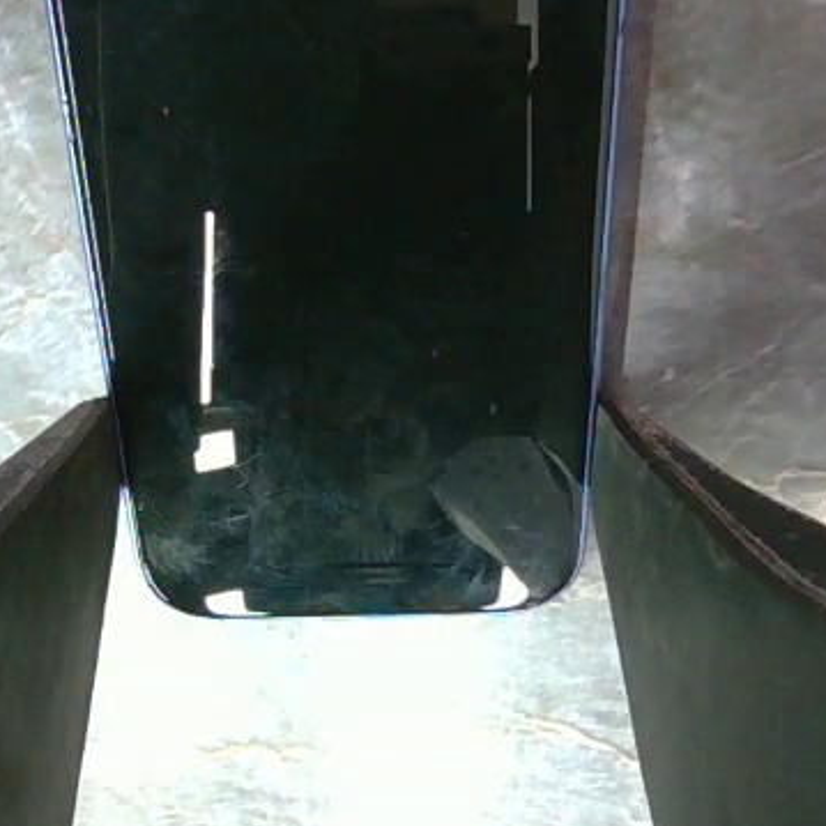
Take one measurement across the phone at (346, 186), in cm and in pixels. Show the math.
Actual span ≈ 7.1 cm
Endpoints: (77, 186), (603, 186)
Apparent span = 603 - 77 = 526 px
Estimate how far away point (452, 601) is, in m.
0.158
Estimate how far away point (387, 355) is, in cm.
14.1
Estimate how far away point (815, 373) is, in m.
0.138
